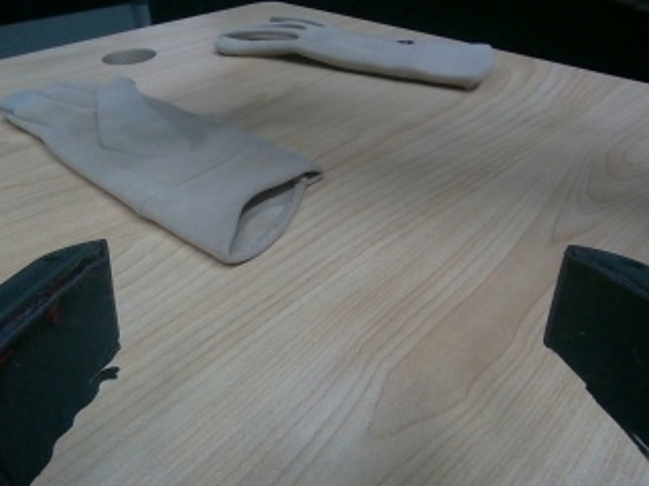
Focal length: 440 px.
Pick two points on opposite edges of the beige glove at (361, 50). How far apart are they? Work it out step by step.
Physical size ≈ 23.4 cm
Edges: (232, 32), (489, 68)
Apparent size = √((489 - 232)² + (68 - 32)²) = 260 px
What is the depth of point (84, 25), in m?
1.049
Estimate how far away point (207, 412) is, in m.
0.136
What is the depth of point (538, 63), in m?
0.374
